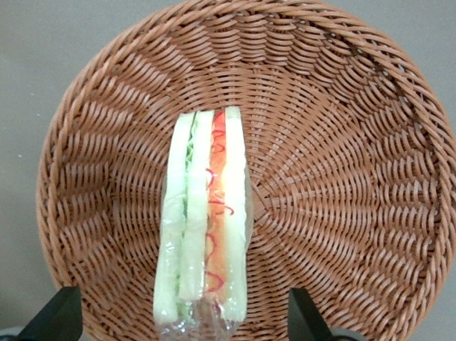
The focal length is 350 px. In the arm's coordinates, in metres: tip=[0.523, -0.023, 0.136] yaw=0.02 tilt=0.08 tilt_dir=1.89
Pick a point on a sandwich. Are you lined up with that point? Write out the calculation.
Sandwich: pixel (200, 231)
Going straight down, the gripper lands at: (190, 281)
Gap right in the picture ~ 0.005 m
Gap up in the picture ~ 0.022 m
Picture right, in the arm's axes = (cos(yaw), sin(yaw)) = (cos(0.02), sin(0.02)) = (1.000, 0.020)
Picture up, in the arm's axes = (-sin(yaw), cos(yaw)) = (-0.020, 1.000)
Move = gap right * picture right + gap up * picture up = 0.005 * (1.000, 0.020) + 0.022 * (-0.020, 1.000) = (0.005, 0.022) m
New position = tip + move = (0.523, -0.023) + (0.005, 0.022) = (0.528, -0.001) m
Length of the move = sqrt(0.005**2 + 0.022**2) = 0.023 m
Lined up (within 0.02 m)? 0.023 >= 0.02, so no
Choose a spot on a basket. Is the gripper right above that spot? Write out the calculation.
Basket: pixel (356, 185)
Going straight down, the gripper lands at: (190, 281)
Gap right in the picture ~ 0.124 m
Gap up in the picture ~ 0.037 m
Picture right, in the arm's axes = (cos(yaw), sin(yaw)) = (cos(0.02), sin(0.02)) = (1.000, 0.020)
Picture up, in the arm's axes = (-sin(yaw), cos(yaw)) = (-0.020, 1.000)
Move = gap right * picture right + gap up * picture up = 0.124 * (1.000, 0.020) + 0.037 * (-0.020, 1.000) = (0.123, 0.039) m
New position = tip + move = (0.523, -0.023) + (0.123, 0.039) = (0.646, 0.016) m
Length of the move = sqrt(0.123**2 + 0.039**2) = 0.129 m
Lined up (within 0.02 m)? 0.129 >= 0.02, so no
